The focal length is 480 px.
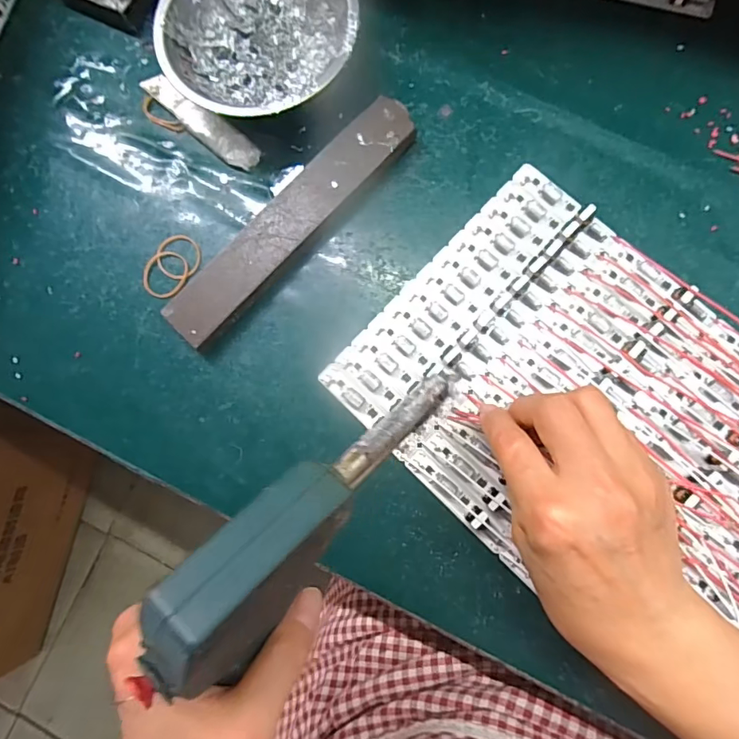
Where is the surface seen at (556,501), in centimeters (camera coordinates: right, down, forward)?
(7.7, 5.4, 19.9)

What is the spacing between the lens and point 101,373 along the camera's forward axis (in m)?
0.32

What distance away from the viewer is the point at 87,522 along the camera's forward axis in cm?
104.9

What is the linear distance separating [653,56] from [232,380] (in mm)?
342

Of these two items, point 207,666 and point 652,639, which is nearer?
point 207,666

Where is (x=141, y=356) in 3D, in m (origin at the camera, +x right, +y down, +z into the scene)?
(-0.151, -0.009, 0.318)

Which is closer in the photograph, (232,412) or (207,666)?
(207,666)

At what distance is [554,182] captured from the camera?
1.004ft

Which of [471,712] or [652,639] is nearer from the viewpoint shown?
[652,639]

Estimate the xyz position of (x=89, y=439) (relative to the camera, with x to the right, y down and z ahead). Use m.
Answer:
(-0.184, 0.046, 0.316)

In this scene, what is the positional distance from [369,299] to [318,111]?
0.14m

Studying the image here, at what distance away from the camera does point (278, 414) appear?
0.30m

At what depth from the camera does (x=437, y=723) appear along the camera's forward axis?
1.087 ft

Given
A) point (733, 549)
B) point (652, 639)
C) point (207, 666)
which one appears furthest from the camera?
point (733, 549)

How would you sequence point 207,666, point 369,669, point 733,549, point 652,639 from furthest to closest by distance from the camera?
point 369,669 > point 733,549 > point 652,639 > point 207,666

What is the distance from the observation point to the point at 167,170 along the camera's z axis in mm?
332

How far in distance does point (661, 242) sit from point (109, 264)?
36.0cm

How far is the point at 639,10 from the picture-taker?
0.32 meters

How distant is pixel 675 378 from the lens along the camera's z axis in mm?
286

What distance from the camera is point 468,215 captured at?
1.016 feet

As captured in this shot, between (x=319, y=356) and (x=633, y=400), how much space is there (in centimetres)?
19.1

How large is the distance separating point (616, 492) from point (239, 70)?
1.127 ft

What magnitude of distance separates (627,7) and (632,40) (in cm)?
2.3
